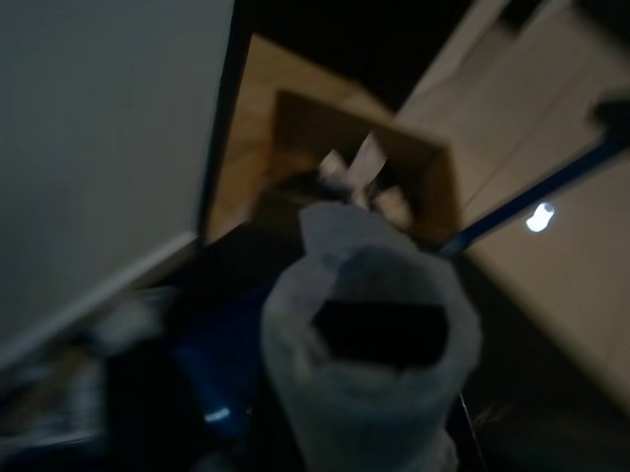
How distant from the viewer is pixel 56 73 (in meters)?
0.28

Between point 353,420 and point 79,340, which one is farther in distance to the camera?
point 79,340

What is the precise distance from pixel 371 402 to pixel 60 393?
0.60 meters

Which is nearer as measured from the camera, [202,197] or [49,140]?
[49,140]

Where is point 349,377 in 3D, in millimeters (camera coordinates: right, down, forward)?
(8, 36, 101)

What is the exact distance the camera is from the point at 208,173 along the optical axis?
552 mm

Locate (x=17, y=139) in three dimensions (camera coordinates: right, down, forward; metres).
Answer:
(-0.225, -0.070, 0.297)

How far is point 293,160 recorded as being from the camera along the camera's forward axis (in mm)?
933

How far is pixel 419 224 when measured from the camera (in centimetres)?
93.9

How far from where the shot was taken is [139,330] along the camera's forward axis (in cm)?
59.8

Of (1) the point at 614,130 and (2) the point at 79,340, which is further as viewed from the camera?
(2) the point at 79,340

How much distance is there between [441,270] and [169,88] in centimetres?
36.4

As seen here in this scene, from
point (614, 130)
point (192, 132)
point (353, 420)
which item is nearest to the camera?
point (353, 420)

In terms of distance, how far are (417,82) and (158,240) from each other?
2.595 feet

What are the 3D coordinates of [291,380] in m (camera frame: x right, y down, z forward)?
(-0.006, 0.035, 0.095)

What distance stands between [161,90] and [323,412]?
14.14 inches

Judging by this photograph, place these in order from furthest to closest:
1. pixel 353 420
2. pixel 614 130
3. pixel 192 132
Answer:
1. pixel 192 132
2. pixel 614 130
3. pixel 353 420

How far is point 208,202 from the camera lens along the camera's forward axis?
613mm

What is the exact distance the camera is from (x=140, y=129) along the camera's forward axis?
392mm

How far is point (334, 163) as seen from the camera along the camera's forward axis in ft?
2.88

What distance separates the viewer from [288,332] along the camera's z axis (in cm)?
9.9

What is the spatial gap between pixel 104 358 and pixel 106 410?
7.2cm
